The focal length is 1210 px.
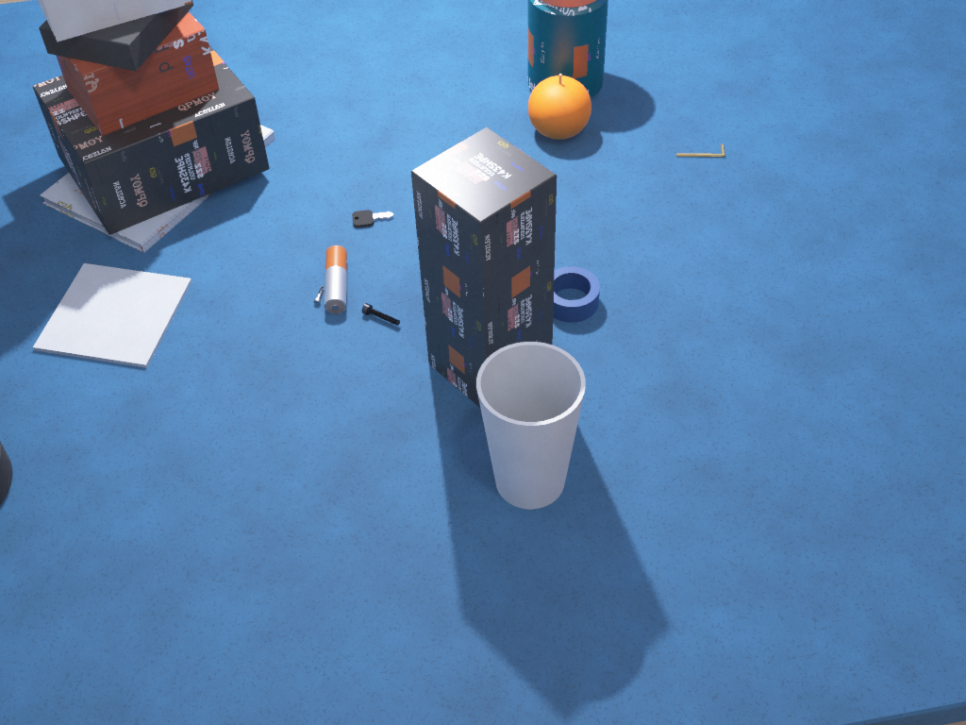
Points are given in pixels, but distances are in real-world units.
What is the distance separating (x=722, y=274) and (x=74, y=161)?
57.3 cm

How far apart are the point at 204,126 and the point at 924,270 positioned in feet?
2.085

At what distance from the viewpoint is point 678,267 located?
1.044m

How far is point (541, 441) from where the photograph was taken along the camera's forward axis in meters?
0.809

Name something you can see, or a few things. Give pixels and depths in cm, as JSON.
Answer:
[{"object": "battery", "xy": [336, 279], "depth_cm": 102.0}, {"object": "key", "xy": [368, 218], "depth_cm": 109.0}]

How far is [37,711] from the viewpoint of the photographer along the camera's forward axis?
31.21 inches

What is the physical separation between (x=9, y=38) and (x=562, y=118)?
2.035 feet

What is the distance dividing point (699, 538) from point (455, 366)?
0.751ft

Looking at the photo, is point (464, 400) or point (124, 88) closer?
point (464, 400)

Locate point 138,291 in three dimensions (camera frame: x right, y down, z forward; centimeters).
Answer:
(-29.7, -6.1, 103.7)

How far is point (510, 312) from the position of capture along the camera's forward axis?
88.0cm

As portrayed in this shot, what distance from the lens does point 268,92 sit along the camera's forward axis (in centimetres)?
122.1

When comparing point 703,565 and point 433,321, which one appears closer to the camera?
point 703,565

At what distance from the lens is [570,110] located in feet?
3.678

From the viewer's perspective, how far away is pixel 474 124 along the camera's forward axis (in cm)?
118.0

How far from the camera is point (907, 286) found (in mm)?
1022

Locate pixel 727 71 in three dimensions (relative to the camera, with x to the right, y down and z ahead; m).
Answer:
(0.249, -0.296, 1.225)
